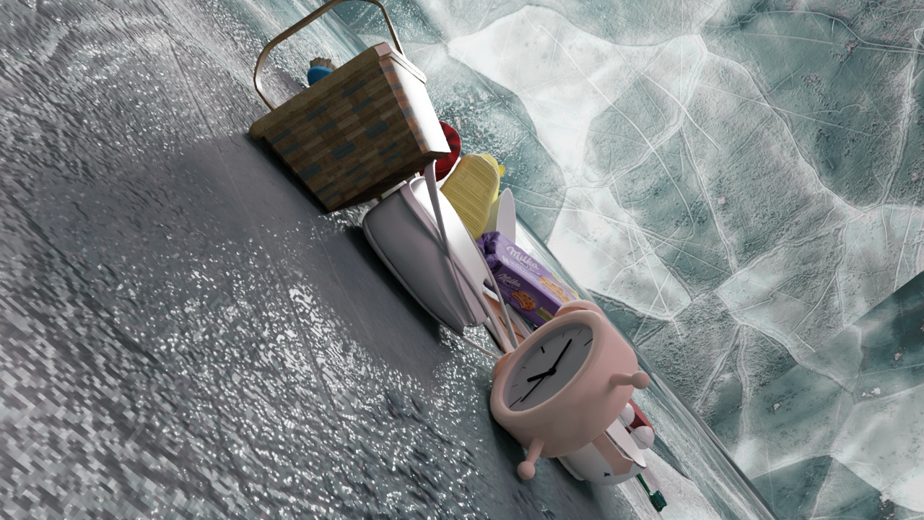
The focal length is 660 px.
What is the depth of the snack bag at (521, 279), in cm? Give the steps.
Opposite edges: (476, 240), (559, 308)
Actual span ≈ 16.5 cm
Span in pixels = √((559 − 476)² + (308 − 240)²) = 107 px
Depth = focal length × actual span / span in pixels = 660 × 16.5 / 107 = 101.8 cm
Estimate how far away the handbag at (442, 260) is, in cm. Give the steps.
Opposite edges: (400, 183), (495, 358)
Actual span ≈ 21.0 cm
Span in pixels = √((495 − 400)² + (358 − 183)²) = 199 px
Depth = focal length × actual span / span in pixels = 660 × 21.0 / 199 = 69.6 cm
